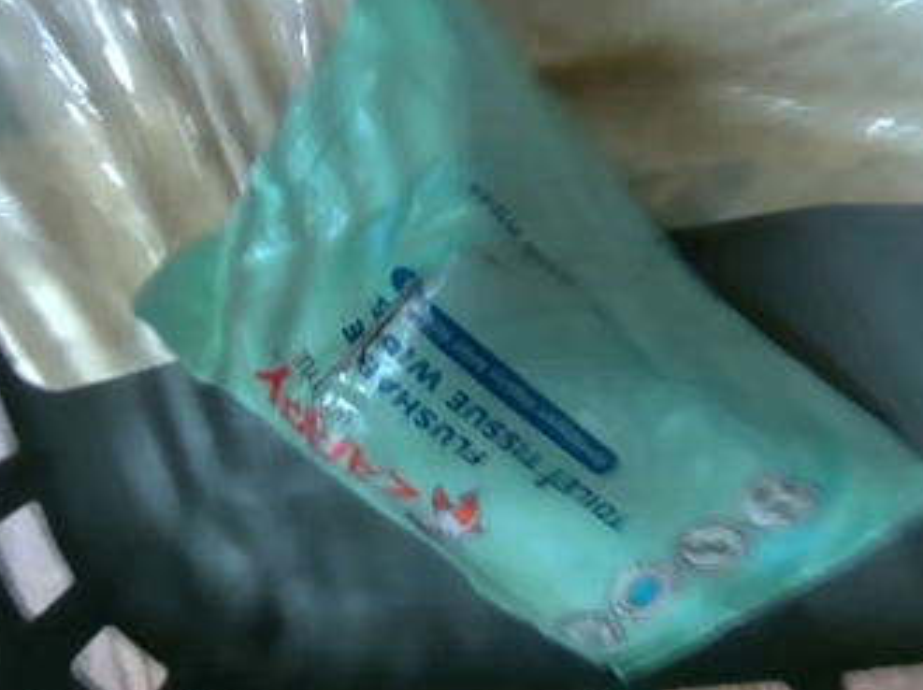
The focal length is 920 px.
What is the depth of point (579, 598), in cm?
16.4
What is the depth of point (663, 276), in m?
0.141
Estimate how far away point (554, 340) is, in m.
0.136
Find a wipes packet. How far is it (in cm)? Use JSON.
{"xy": [436, 301], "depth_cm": 13.2}
